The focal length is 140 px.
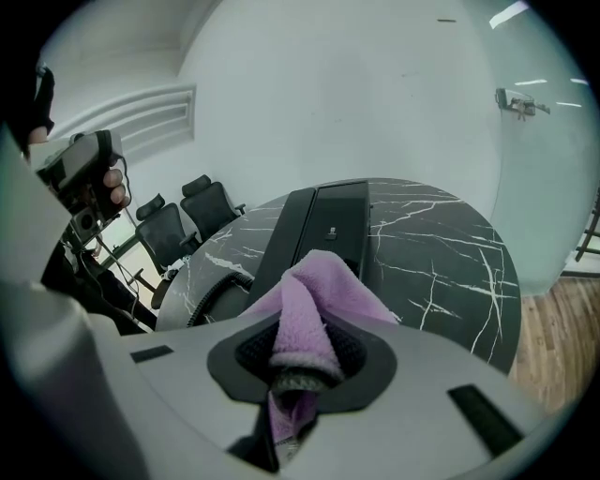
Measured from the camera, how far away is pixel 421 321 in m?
0.10

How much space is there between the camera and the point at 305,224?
176mm

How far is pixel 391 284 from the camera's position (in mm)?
150

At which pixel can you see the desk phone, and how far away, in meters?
[328, 219], 0.164 meters

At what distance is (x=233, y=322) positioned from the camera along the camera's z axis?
0.07 m

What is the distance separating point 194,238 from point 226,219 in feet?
1.46

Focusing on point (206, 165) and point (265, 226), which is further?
point (206, 165)

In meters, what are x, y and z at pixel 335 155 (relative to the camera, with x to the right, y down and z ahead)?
(0.171, -0.462, 0.702)

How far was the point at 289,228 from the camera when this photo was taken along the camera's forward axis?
18.3 cm

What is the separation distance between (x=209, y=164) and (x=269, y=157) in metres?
1.06

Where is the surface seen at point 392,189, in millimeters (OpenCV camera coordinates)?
(266, -148, 373)

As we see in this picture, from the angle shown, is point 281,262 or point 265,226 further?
point 265,226

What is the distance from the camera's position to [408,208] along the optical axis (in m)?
0.27

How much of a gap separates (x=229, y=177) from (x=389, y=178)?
1.50 meters

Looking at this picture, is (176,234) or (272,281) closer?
(272,281)

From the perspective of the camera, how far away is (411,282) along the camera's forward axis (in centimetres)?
14.1

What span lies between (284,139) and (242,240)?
2.525 ft

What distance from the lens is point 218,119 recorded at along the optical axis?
0.94m
